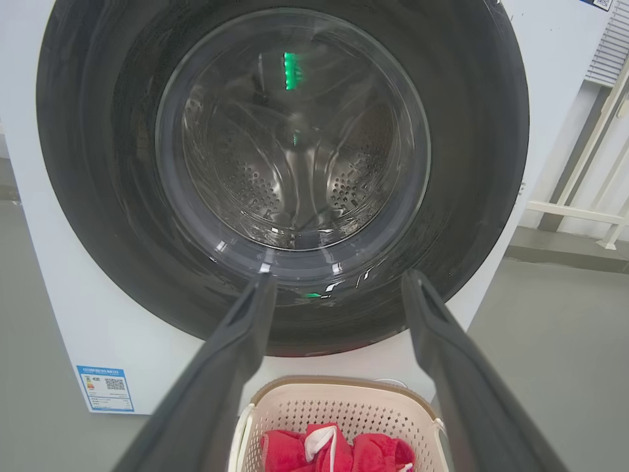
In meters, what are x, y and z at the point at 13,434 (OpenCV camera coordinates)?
(-0.506, 0.331, 0.525)

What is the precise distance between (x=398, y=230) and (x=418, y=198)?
5.3 cm

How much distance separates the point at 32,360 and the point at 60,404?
14.9cm

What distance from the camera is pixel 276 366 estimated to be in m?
0.51

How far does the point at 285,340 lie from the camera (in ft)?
1.45

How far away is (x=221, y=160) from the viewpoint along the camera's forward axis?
1.375ft

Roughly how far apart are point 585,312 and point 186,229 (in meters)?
1.41

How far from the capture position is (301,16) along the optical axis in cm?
31.0

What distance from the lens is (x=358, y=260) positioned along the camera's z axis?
0.46m

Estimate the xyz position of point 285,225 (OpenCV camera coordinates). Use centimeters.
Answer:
(-3.9, -1.3, 46.5)

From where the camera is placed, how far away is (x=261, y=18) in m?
0.31

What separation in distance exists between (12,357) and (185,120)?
2.190ft

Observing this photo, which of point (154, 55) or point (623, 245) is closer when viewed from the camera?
point (154, 55)

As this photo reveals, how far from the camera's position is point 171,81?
0.34m

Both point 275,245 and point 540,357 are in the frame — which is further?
point 540,357

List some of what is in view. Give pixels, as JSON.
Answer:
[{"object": "perforated steel drum", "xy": [292, 164]}]

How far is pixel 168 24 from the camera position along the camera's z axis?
0.30 m

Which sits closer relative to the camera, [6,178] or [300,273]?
[300,273]
